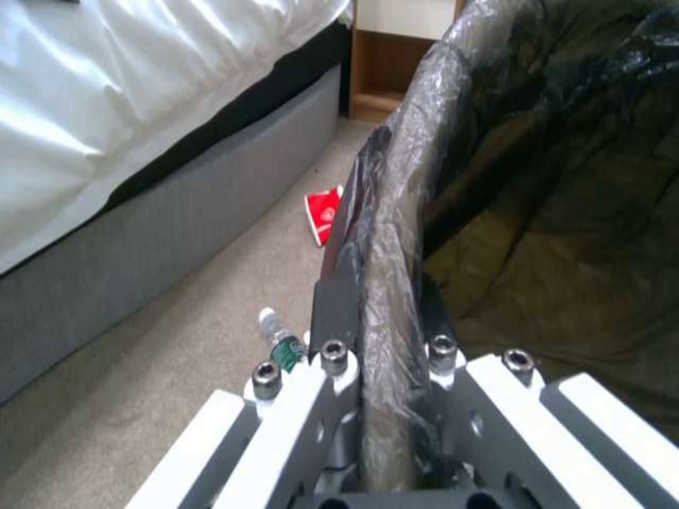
How far from the camera would you say the spot at column 345, row 121 is in cm?
147.1

What's the distance to the spot at column 23, row 48 from the camera position in cm?
32.2

Find out if the spot at column 53, row 29 is farther than 50 centimetres from the camera
Answer yes or no.
No

What depth would a depth sensor at the camera report for the spot at column 358, row 78 in cm?
151.0

